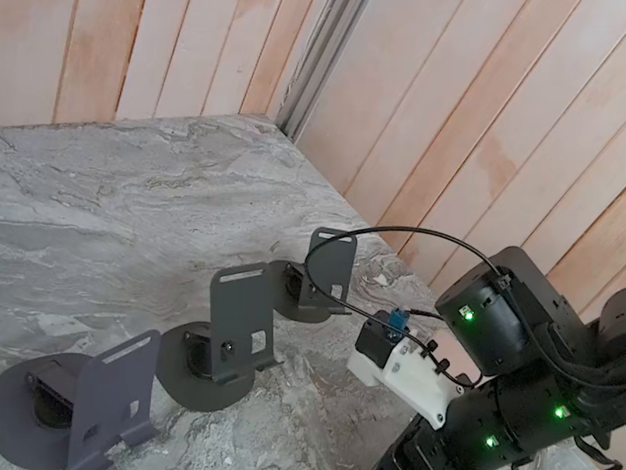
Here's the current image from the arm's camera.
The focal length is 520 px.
The camera sees the spot at (112, 47) at a depth of 60.5 cm.
A straight line from the spot at (392, 278) to the spot at (603, 125) would be 32.9 cm long.
Comparing the spot at (279, 86) and the spot at (603, 125), the more distant object is the spot at (279, 86).
In this image, the depth of the spot at (469, 257) is roughly 74.9 cm.
The distance between the lens and the spot at (392, 278) is 69.6 cm.
The camera is separated from the spot at (600, 123) by 60.3 cm.
